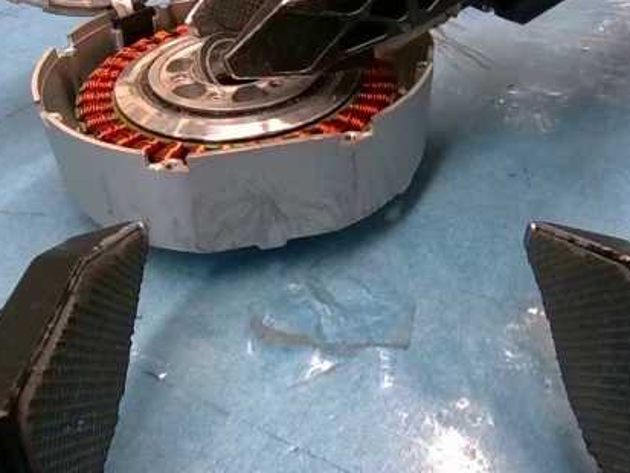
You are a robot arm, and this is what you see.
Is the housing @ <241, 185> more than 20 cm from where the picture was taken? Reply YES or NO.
NO.
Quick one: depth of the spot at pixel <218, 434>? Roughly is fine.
Estimated at 10 cm.
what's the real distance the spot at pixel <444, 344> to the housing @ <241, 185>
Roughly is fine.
About 5 cm apart.
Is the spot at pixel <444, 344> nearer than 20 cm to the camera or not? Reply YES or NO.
YES.
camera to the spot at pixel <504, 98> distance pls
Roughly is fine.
About 19 cm.
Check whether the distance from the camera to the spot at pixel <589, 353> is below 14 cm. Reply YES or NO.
YES.
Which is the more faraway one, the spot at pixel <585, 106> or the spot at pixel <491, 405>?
The spot at pixel <585, 106> is more distant.
